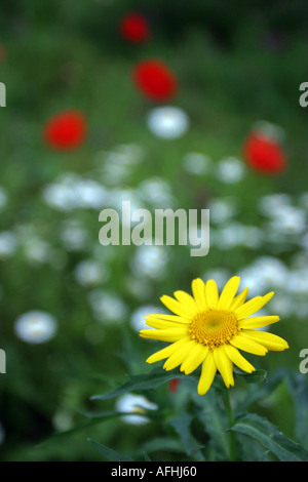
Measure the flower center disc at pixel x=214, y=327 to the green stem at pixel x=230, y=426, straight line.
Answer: 0.040 m
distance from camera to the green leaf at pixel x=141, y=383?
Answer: 0.304 m
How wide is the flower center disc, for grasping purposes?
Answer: 0.016 m
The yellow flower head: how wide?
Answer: 0.046 m
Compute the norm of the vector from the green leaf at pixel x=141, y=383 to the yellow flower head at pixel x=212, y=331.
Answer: 0.032 m
